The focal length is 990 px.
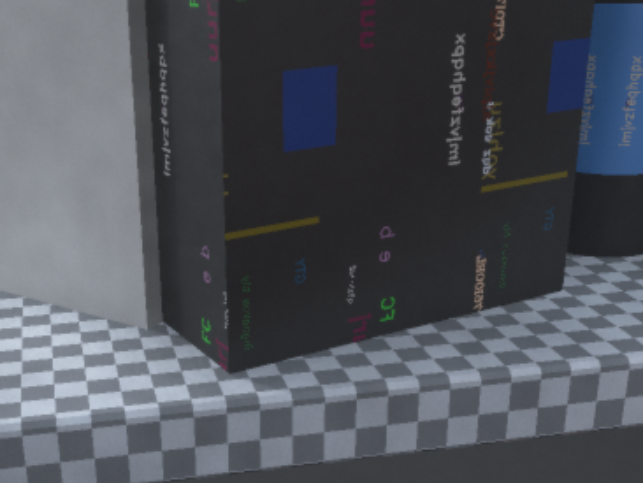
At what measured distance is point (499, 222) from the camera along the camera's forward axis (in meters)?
0.41

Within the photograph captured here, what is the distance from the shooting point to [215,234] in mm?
349

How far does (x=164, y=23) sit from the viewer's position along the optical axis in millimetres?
356

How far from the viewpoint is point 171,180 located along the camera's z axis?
373mm

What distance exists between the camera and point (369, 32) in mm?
353

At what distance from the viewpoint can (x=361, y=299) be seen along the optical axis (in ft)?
1.26

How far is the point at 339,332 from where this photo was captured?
0.38 m

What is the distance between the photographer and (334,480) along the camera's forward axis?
1574 mm

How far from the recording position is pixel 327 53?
34.6cm
